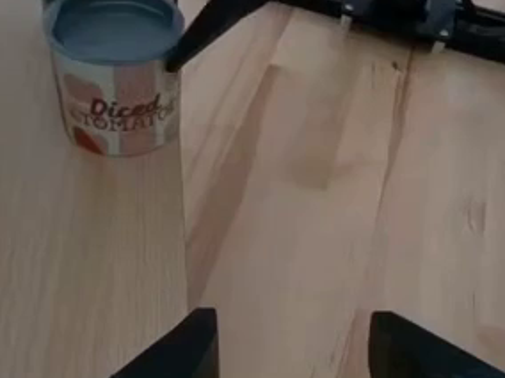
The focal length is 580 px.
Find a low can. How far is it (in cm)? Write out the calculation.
Location: (112, 23)
Opposite edges: (56, 70), (168, 70)
Apparent size = 168 - 56 = 112 px
Real size ≈ 5.0 cm
Distance = focal length * real size / apparent size = 580 * 5.0 / 112 = 25.9 cm
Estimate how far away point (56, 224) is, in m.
0.264
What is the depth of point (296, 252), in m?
0.458
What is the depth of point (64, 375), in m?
0.222
